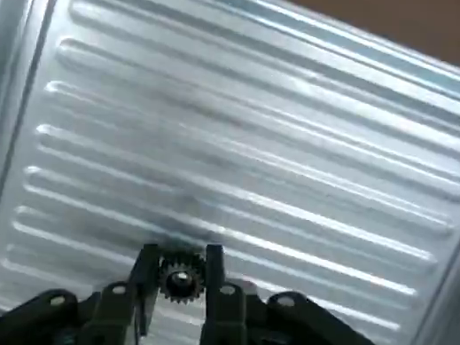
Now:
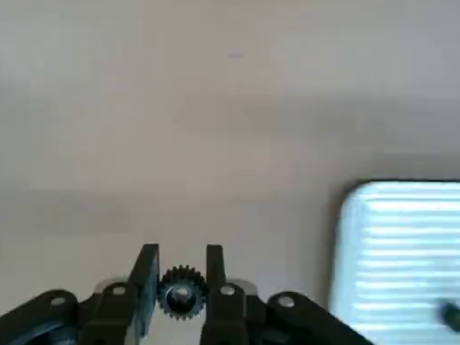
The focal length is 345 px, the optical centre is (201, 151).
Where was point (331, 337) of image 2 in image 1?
on the gripper
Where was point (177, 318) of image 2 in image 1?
moved
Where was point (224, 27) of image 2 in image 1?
out of view
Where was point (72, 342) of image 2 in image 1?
on the gripper
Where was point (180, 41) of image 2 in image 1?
out of view
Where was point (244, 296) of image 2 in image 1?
on the gripper
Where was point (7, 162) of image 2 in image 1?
out of view
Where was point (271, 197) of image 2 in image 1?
out of view
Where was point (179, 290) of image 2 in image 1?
moved
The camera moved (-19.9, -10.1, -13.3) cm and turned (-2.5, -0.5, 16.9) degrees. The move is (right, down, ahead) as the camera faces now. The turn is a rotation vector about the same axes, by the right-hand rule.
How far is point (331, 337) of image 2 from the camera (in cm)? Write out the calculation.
Match in image 1: it moves with the camera, so can't triangulate
Depth: about 8.7 cm
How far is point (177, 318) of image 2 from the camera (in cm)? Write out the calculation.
Match in image 1: it moved, so can't triangulate
Depth: about 14.5 cm
